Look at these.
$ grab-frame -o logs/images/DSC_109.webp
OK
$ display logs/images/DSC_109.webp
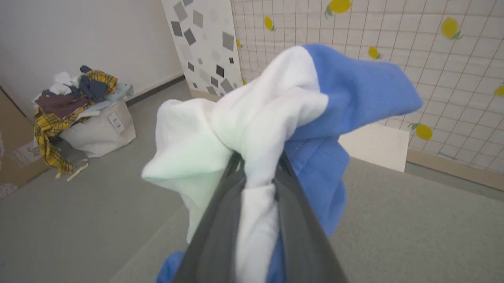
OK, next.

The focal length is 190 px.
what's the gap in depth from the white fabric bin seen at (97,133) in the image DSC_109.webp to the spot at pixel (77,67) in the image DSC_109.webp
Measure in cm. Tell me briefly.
Estimated 18.2 cm.
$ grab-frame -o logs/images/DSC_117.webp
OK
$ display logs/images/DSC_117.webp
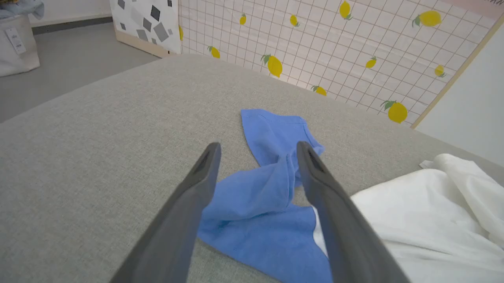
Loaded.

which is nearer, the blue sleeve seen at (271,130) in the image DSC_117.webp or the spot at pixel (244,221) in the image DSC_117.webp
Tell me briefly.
Looks like the spot at pixel (244,221) in the image DSC_117.webp.
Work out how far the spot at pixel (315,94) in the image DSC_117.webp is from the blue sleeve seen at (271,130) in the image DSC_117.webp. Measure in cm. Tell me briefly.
21.2 cm
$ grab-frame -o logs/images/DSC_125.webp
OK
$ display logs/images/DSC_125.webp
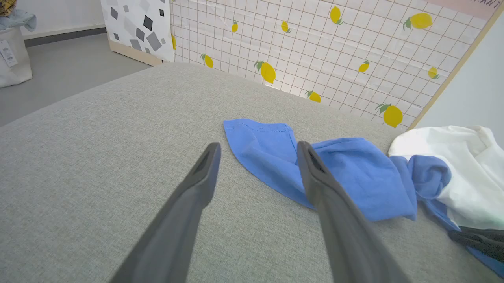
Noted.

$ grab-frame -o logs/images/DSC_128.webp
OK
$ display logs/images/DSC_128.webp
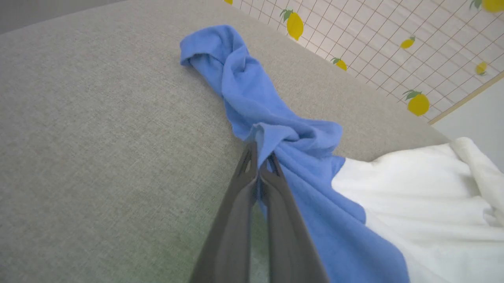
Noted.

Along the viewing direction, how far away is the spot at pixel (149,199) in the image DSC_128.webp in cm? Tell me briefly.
About 13.4 cm.
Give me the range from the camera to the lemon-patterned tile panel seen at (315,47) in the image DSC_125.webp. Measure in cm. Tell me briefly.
It's roughly 81.4 cm from the lens.
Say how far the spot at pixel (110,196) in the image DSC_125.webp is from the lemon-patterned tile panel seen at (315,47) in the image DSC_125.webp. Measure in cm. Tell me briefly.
~86.4 cm
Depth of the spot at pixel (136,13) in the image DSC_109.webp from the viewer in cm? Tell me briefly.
It's about 133.9 cm away.
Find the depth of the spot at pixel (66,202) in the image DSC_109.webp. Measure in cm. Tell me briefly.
About 83.3 cm.
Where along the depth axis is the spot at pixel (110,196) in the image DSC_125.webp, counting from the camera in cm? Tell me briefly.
Roughly 18.6 cm.
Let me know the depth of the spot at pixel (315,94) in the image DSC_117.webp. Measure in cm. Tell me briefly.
Approximately 42.9 cm.
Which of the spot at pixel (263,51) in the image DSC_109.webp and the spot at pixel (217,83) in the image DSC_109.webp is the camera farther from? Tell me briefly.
The spot at pixel (217,83) in the image DSC_109.webp is further away.
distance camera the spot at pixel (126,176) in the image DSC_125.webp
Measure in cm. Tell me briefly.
20.5 cm, roughly.
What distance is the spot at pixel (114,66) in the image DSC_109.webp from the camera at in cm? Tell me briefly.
Looks like 134.6 cm.
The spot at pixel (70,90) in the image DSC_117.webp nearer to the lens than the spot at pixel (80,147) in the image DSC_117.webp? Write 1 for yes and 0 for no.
0
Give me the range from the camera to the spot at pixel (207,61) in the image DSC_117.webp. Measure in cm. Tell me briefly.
Looks like 46.3 cm.
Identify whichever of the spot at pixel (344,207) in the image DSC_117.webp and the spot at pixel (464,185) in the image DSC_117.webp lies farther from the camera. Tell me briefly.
The spot at pixel (464,185) in the image DSC_117.webp sits farther back.
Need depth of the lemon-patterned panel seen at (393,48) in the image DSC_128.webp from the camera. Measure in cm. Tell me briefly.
Depth: 68.2 cm.
